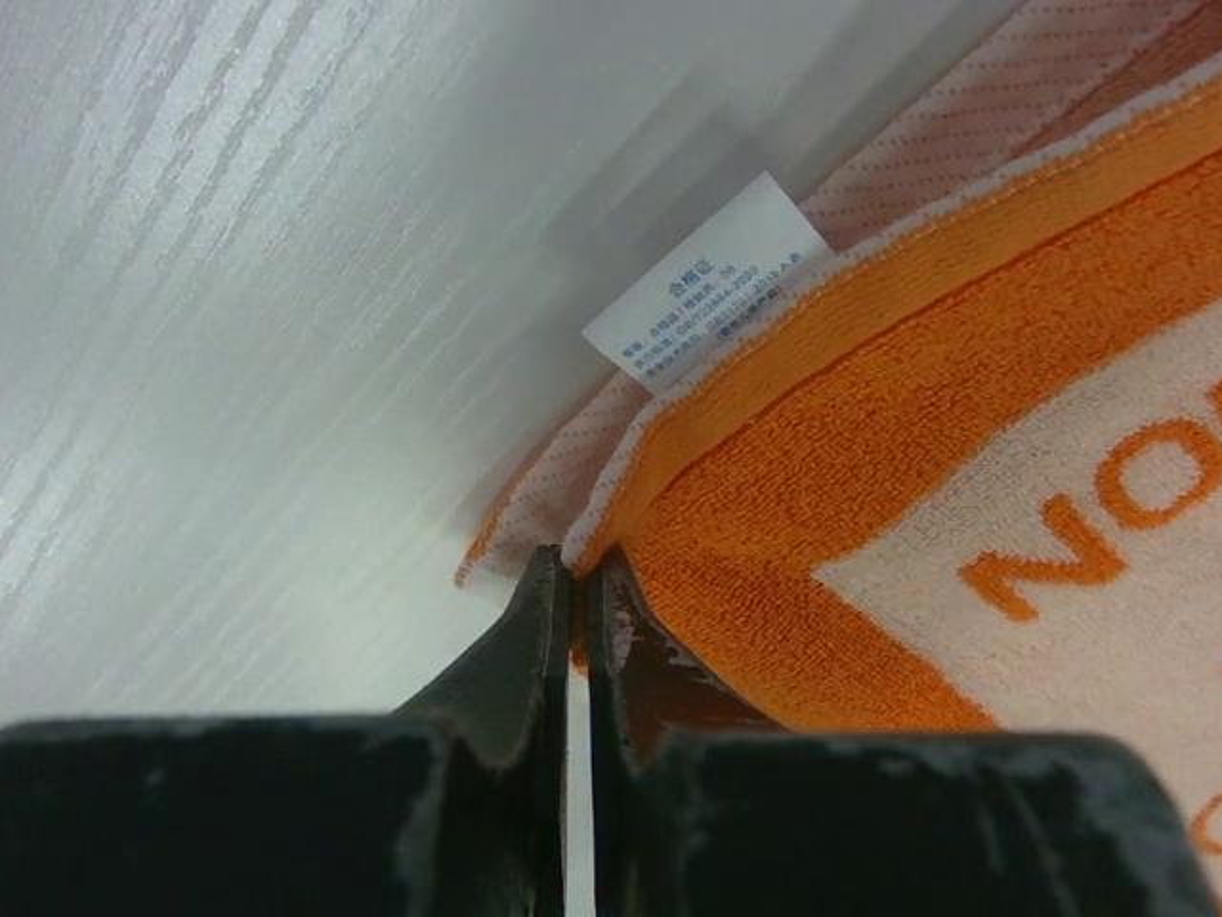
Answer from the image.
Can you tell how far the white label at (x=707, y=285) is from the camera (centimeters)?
Approximately 12.9cm.

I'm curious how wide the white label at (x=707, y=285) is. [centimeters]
Close to 1.6cm.

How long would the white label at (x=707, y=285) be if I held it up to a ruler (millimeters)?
It's about 37mm long.

